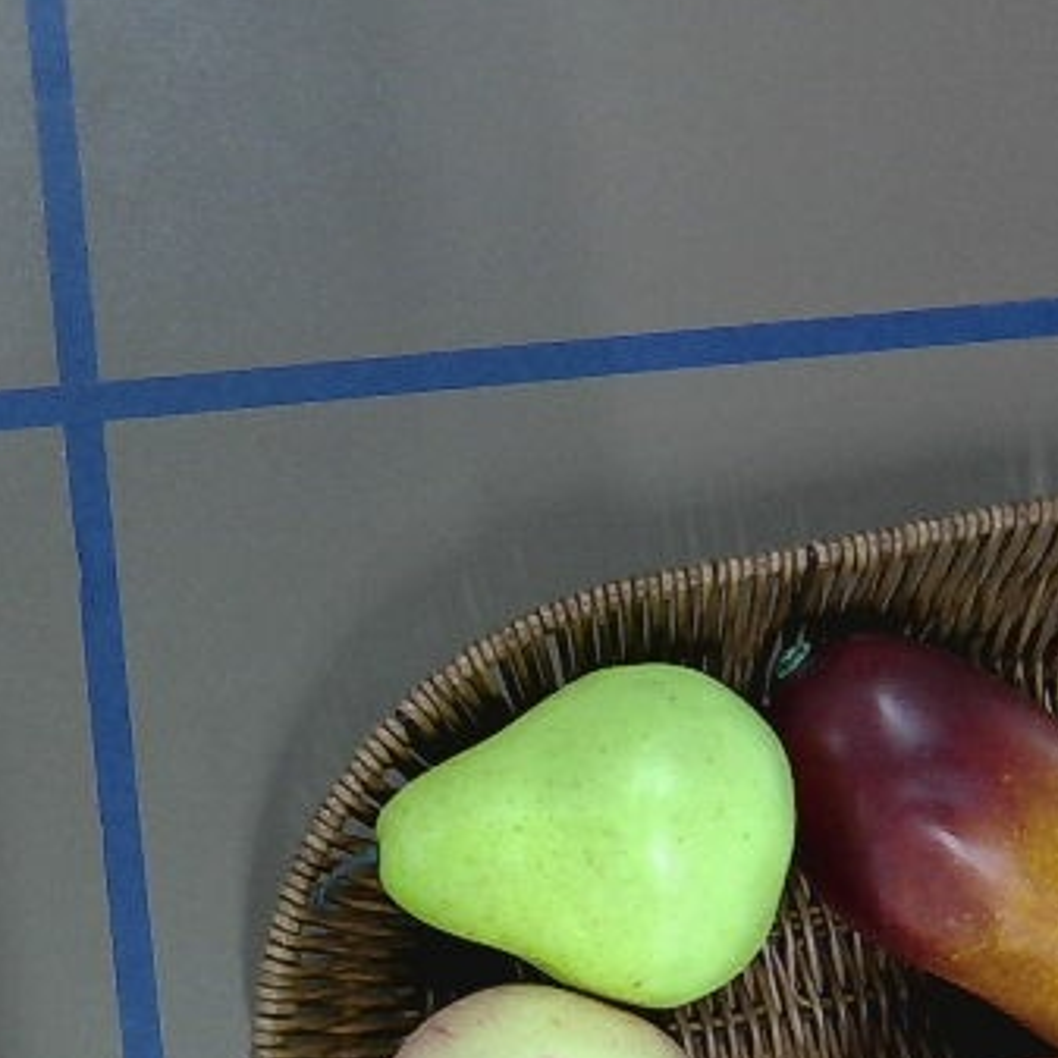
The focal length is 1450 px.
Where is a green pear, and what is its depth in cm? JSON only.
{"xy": [610, 839], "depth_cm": 30.6}
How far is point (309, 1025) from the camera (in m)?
0.340
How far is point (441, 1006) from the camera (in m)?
0.363
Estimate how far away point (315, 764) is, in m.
0.372
